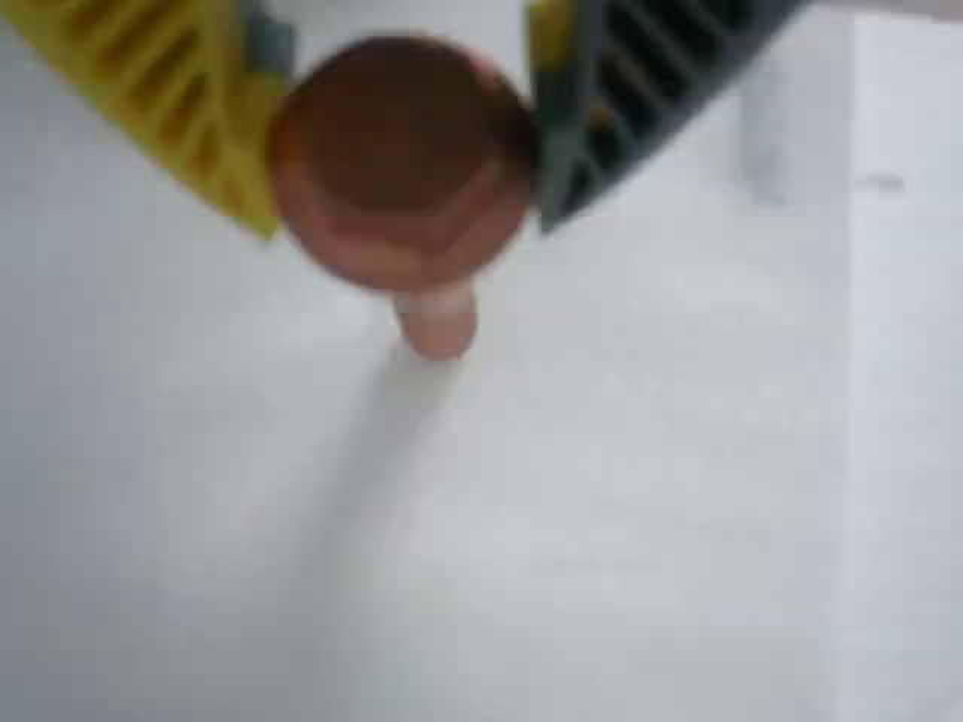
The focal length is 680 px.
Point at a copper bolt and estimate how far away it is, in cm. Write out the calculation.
Location: (402, 151)
Opposite edges: (308, 77), (502, 250)
Size in pixels = √((502 - 308)² + (250 - 77)²) = 260 px
Real size ≈ 3.2 cm
Depth = focal length · real size / size in pixels = 680 · 3.2 / 260 = 8.4 cm
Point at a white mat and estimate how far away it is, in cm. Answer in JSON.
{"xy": [632, 498], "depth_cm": 20.1}
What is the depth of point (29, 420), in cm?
19.8
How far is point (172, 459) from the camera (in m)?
0.201
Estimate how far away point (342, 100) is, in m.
0.082
